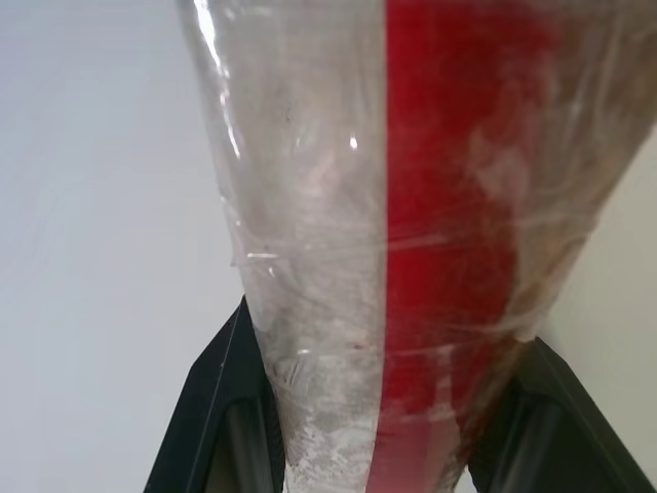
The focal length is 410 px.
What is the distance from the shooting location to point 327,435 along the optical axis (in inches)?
2.69

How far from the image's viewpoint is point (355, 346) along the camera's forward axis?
0.200 ft

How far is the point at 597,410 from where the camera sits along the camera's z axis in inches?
2.61

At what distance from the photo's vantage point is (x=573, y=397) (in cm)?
6.3

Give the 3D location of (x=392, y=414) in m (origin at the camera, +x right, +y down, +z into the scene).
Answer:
(0.010, 0.026, 0.062)

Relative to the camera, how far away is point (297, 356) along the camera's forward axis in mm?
64

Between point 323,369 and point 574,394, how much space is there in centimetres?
4.0

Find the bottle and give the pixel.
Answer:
[410,247]

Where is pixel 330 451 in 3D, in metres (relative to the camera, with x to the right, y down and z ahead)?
(0.000, 0.035, 0.070)

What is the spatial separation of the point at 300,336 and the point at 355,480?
0.031 meters

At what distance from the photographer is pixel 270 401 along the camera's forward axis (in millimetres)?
63

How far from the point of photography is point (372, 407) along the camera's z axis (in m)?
0.062

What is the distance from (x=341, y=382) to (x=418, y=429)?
0.015m

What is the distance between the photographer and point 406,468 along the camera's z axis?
0.069 metres
